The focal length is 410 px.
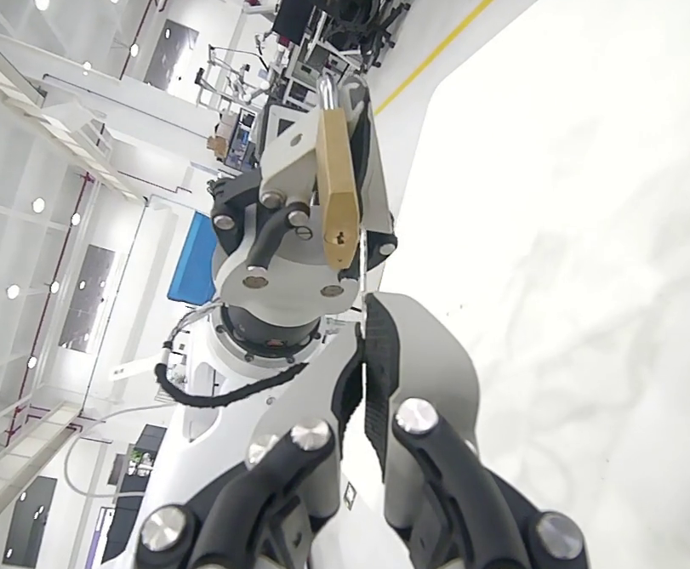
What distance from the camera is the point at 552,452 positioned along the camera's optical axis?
0.263 m

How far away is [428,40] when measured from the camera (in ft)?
10.184

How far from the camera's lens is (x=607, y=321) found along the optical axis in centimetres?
25.7

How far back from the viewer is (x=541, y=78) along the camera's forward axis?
1.295ft

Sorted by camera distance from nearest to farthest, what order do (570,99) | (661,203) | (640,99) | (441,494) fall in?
1. (441,494)
2. (661,203)
3. (640,99)
4. (570,99)

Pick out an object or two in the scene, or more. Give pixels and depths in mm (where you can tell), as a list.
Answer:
- tabletop [647,235]: 249 mm
- key [362,278]
- padlock [336,173]: 147 mm
- keyhole [339,238]

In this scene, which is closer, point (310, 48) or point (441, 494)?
point (441, 494)

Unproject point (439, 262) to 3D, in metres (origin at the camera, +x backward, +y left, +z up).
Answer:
(-0.474, -0.111, 0.028)

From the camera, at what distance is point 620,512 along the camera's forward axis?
0.691 ft

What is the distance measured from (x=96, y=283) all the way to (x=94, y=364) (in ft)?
3.920

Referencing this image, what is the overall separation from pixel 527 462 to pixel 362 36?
4.852 meters

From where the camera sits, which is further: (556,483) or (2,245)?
(2,245)

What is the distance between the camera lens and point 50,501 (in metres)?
4.736

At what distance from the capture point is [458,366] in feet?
0.309

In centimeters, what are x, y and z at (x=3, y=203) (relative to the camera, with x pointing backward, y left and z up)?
(-464.0, 401.3, 98.1)

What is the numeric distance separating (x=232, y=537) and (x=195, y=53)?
7495 millimetres

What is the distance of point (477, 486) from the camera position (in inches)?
2.68

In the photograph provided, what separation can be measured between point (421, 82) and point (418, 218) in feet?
9.227
